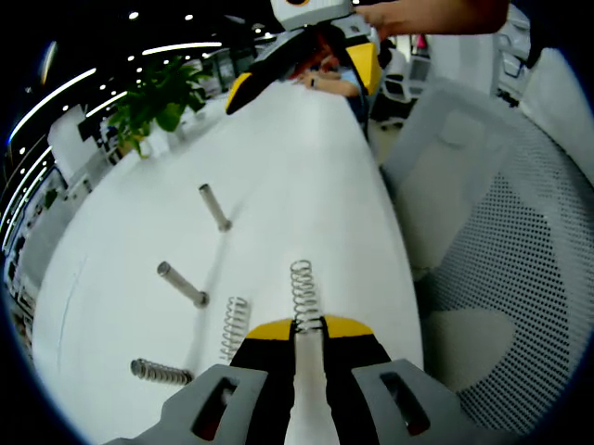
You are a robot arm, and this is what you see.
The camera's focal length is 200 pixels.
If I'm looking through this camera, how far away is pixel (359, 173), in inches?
about 9.9 inches
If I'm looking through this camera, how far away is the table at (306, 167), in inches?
about 10.8 inches
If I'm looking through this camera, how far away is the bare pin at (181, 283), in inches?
about 5.0 inches
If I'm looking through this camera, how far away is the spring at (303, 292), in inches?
about 6.0 inches
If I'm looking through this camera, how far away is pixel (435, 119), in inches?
about 6.4 inches
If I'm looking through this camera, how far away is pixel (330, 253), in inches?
about 6.9 inches
